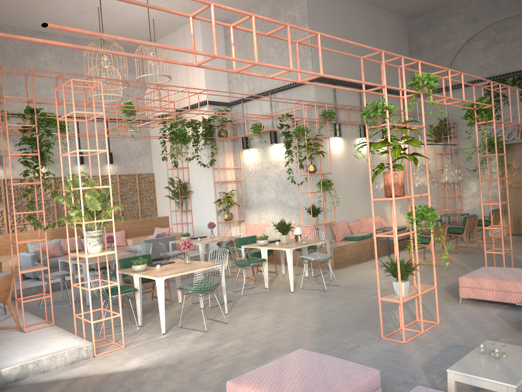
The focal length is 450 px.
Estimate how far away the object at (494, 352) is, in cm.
379.9
